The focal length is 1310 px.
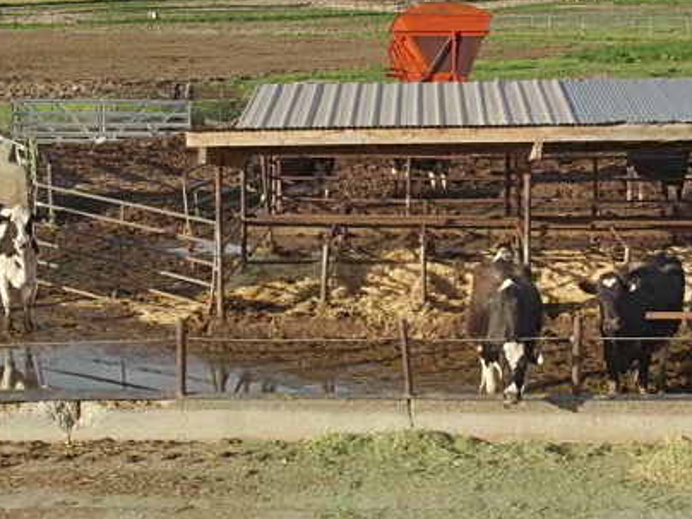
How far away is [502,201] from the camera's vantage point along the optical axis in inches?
791

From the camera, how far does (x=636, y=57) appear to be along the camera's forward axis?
48786mm

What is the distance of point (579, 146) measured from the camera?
16.5 m

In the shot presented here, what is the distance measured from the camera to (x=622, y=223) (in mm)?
17326

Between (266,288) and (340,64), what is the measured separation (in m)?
33.2

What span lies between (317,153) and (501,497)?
7881 mm

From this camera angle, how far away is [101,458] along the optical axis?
11628 millimetres

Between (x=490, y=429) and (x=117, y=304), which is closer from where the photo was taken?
(x=490, y=429)

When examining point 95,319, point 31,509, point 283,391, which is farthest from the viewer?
point 95,319

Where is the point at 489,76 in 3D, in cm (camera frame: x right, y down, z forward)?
(454, -583, 4129)

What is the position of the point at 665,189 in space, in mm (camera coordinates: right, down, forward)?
(5420, -1191, 21913)

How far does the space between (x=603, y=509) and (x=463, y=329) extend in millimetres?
5566

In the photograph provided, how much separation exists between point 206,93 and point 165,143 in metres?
11.5

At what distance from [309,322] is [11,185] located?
8.34 meters

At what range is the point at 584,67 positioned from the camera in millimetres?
44607

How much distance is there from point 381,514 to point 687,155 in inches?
475

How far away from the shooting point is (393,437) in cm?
1160

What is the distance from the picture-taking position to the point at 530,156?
15.6m

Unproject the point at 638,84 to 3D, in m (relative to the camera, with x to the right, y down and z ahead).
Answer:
(3.97, -2.38, 17.58)

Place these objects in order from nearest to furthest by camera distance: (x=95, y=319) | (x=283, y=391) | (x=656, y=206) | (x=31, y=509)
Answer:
(x=31, y=509)
(x=283, y=391)
(x=95, y=319)
(x=656, y=206)

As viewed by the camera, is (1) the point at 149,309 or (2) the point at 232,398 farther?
(1) the point at 149,309

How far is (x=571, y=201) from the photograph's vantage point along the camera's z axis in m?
18.8

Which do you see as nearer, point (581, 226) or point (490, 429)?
point (490, 429)
